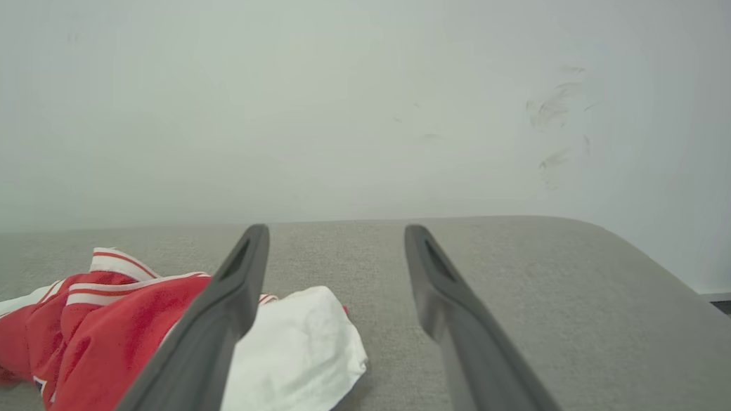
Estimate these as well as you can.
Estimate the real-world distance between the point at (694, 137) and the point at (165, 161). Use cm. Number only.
90.1
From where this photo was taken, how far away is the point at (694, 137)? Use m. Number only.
0.611
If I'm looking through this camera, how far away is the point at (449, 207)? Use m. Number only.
0.630
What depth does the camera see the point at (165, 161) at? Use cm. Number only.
56.1
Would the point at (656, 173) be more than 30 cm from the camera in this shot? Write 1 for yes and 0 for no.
1
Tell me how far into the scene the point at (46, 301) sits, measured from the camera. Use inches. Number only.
8.9
